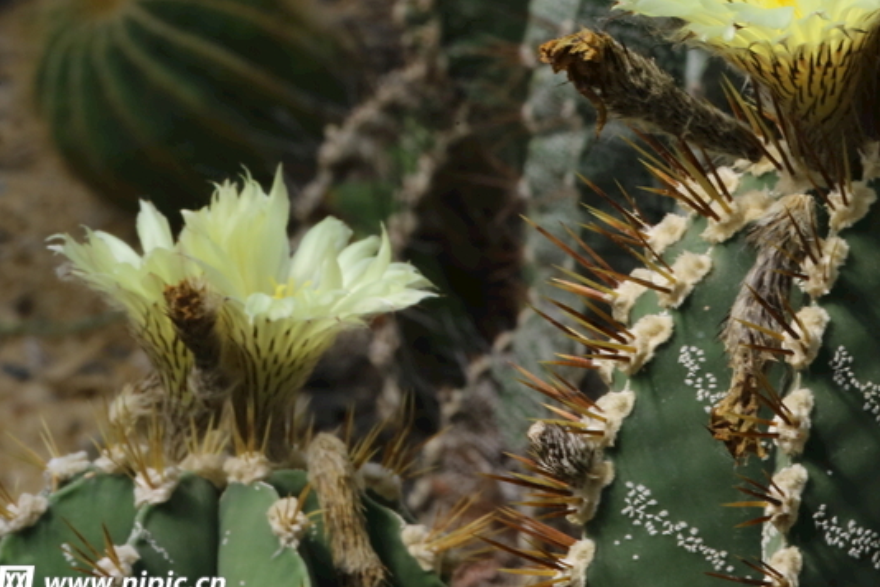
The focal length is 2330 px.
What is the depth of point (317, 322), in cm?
58.0
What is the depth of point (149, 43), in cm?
84.8
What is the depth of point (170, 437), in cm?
58.0
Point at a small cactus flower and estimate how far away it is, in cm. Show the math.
Location: (241, 295)
Edges: (73, 271), (417, 302)
Size in the image = sqrt((417 - 73)^2 + (302 - 271)^2) = 345 px
Actual size: about 8.6 cm
Distance from the camera = focal length * actual size / size in the image = 2330 * 8.6 / 345 = 58.1 cm
